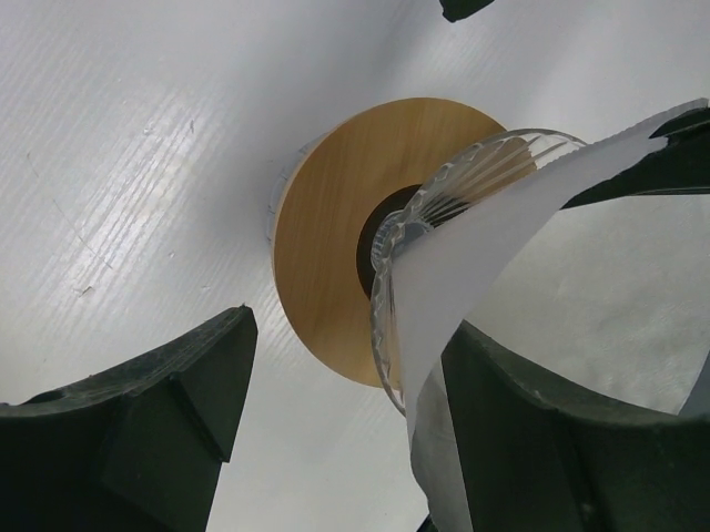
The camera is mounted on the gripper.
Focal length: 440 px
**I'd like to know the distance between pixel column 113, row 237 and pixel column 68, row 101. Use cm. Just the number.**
7.1

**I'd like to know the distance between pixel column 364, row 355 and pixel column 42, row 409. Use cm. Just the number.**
12.5

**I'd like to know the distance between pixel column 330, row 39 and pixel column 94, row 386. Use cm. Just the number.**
22.5

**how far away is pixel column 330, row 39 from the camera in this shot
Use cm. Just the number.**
24.3

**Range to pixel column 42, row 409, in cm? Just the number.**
6.3

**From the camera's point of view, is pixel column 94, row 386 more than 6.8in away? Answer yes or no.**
no

